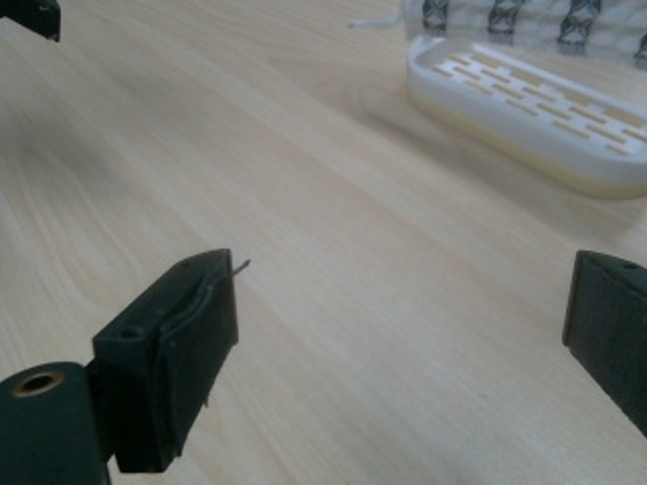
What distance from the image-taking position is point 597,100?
24.1 cm

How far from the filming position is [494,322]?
0.182m

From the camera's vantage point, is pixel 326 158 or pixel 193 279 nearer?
pixel 193 279

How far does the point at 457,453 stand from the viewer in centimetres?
15.3

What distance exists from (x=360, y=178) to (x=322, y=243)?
0.162 feet

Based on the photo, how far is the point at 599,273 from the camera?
3.26 inches

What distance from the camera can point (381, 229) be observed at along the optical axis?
0.222 m

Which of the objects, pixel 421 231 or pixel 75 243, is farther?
pixel 75 243

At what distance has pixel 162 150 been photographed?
0.289m

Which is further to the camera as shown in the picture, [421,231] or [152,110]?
[152,110]

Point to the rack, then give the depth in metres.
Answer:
(538, 126), 0.217 metres

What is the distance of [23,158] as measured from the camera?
12.06 inches

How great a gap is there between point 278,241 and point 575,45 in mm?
170

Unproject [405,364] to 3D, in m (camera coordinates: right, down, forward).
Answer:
(0.033, 0.050, 0.176)

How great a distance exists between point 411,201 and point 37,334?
0.192 meters

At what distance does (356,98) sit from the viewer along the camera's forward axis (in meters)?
0.296

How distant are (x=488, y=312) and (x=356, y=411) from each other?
7.0 cm

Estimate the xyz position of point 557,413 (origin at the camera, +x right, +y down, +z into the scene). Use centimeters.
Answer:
(8.6, 6.3, 15.5)
